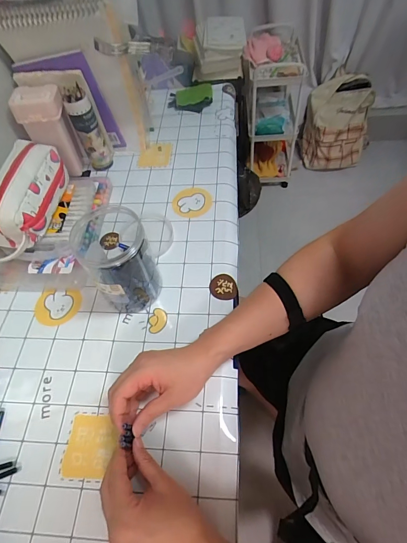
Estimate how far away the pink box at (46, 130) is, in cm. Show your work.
Edges: (40, 85), (71, 176)
Physical size ≈ 19.3 cm
Apparent size = √((71 − 40)² + (176 − 85)²) = 96 px
Focal length ≈ 330 px
Depth = focal length × physical size / apparent size = 330 × 19.3 / 96 = 66.3 cm
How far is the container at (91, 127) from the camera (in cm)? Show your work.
Edges: (74, 99), (107, 169)
Physical size ≈ 15.7 cm
Apparent size = √((107 − 74)² + (169 − 99)²) = 77 px
Depth = focal length × physical size / apparent size = 330 × 15.7 / 77 = 67.3 cm
